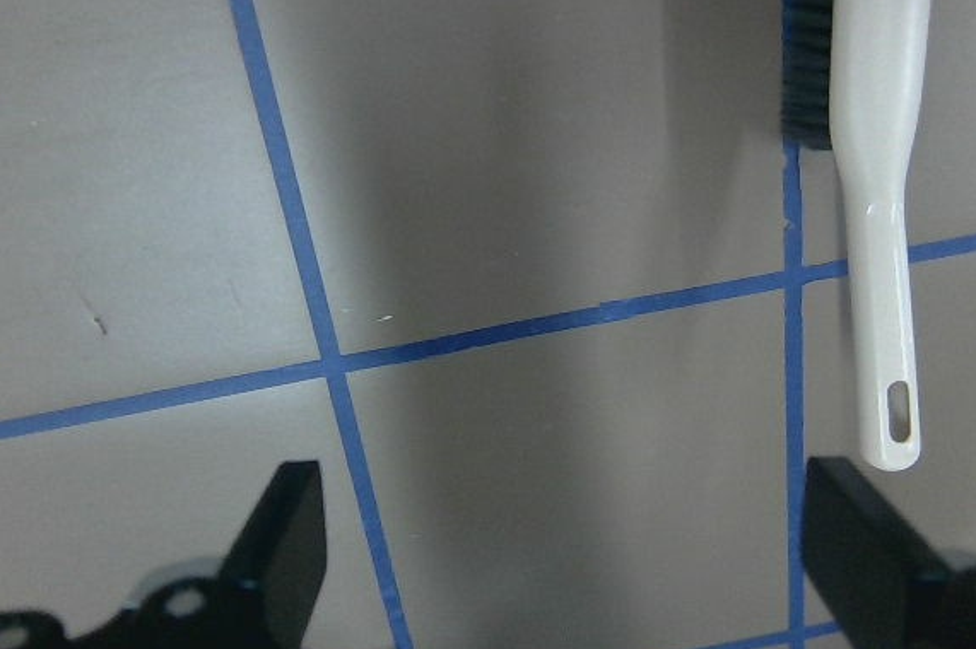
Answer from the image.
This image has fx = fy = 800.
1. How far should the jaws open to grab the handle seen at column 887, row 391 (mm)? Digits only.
24
